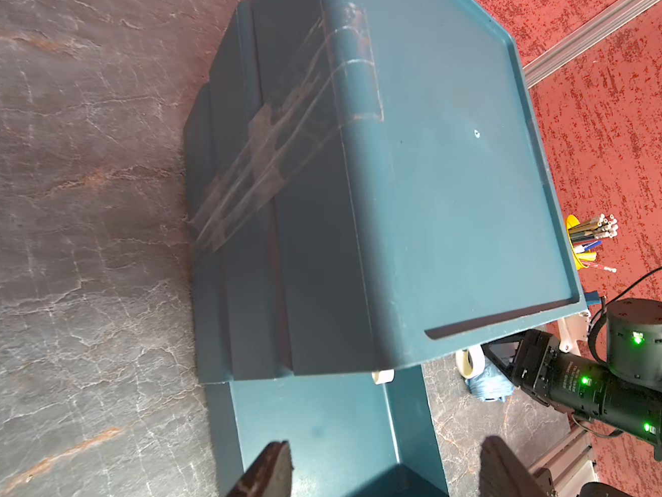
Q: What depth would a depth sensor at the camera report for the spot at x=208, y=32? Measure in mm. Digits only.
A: 379
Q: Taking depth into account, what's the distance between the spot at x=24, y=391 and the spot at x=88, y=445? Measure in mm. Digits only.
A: 48
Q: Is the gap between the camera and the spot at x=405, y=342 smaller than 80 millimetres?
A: No
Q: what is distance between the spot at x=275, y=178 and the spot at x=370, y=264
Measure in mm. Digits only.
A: 82
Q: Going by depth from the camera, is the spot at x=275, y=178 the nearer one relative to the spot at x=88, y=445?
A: Yes
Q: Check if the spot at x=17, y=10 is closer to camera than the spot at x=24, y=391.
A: No
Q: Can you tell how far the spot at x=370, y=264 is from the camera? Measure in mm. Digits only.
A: 116
